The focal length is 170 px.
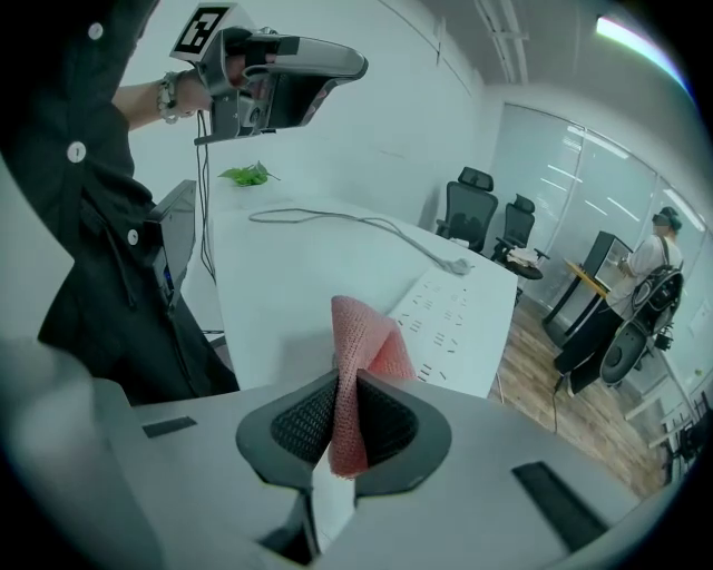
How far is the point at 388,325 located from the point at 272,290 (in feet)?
0.545

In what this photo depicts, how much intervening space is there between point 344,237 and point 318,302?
23.4 centimetres

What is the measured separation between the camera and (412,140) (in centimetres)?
97.3

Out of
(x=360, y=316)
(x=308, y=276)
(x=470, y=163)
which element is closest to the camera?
(x=360, y=316)

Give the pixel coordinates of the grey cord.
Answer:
(333,217)

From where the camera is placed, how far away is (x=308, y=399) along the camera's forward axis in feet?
0.239

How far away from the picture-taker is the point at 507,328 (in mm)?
205

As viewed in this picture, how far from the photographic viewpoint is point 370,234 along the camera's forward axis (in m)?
0.432

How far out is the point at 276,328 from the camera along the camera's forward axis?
0.559 ft

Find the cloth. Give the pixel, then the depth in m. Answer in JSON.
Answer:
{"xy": [353, 374], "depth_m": 0.097}

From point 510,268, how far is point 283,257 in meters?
2.222

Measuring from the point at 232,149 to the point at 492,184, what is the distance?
1889 mm

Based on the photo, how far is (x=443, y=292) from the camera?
213 millimetres

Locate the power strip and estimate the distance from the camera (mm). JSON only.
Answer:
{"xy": [452, 318], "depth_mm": 174}

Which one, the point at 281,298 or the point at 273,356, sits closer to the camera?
the point at 273,356

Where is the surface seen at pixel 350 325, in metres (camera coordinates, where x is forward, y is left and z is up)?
(0.118, 0.002, -0.025)

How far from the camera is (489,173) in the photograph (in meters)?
1.563

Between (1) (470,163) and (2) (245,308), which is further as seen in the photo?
(1) (470,163)

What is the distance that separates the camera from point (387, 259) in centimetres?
32.8

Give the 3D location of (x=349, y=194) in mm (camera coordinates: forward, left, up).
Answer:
(931, 27, 575)
